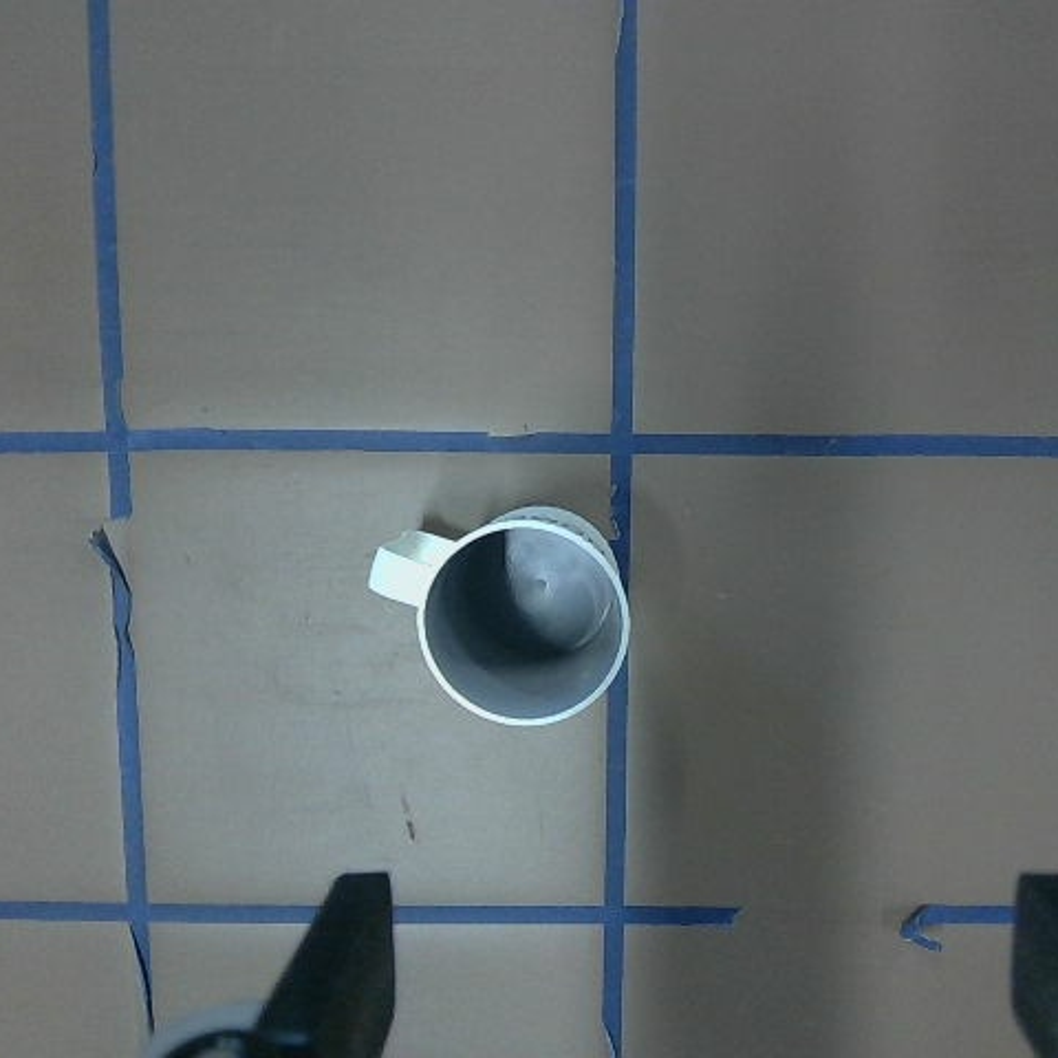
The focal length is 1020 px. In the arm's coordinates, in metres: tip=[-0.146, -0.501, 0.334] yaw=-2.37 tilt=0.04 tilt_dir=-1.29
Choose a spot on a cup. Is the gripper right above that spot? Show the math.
Cup: at (519, 605)
Where the gripper would land: (634, 600)
Error right in the picture ~ -0.056 m
Error up in the picture ~ 0.000 m
Picture right, in the arm's axes = (cos(yaw), sin(yaw)) = (cos(-2.37), sin(-2.37)) = (-0.717, -0.697)
Picture up, in the arm's axes = (-sin(yaw), cos(yaw)) = (0.697, -0.717)
Move = error right * picture right + error up * picture up = -0.056 * (-0.717, -0.697) + 0.000 * (0.697, -0.717) = (0.040, 0.039) m
Target = tip + move = (-0.146, -0.501) + (0.040, 0.039) = (-0.106, -0.462) m
Length of the move = sqrt(0.040**2 + 0.039**2) = 0.056 m
Lined up (within 0.02 m)? 0.056 >= 0.02, so no
